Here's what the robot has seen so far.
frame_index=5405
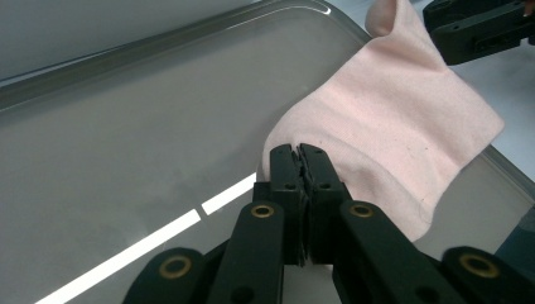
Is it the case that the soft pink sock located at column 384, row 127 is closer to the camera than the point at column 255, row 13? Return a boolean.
true
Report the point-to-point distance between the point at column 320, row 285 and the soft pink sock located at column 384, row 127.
7.5 centimeters
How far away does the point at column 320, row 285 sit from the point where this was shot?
10.3 centimeters
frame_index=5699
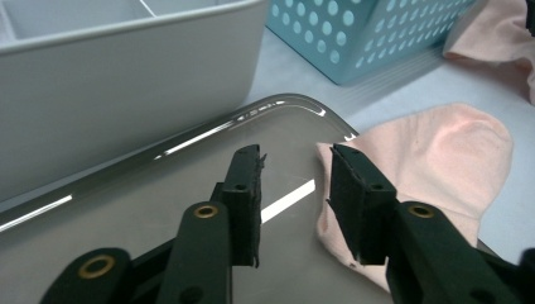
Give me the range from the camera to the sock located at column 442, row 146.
19.2 centimeters
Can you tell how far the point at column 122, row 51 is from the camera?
10.6 centimeters
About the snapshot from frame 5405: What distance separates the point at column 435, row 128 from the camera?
13.0 centimeters
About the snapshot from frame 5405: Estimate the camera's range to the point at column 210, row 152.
12.7 centimeters
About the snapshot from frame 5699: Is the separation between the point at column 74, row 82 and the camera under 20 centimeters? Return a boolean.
true
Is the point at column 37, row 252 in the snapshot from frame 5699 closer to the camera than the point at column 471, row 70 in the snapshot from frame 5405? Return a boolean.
true
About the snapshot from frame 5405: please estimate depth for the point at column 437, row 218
12.8 centimeters
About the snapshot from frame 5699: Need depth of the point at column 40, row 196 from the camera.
13.0 centimeters
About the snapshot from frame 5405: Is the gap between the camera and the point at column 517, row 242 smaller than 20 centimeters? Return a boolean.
true
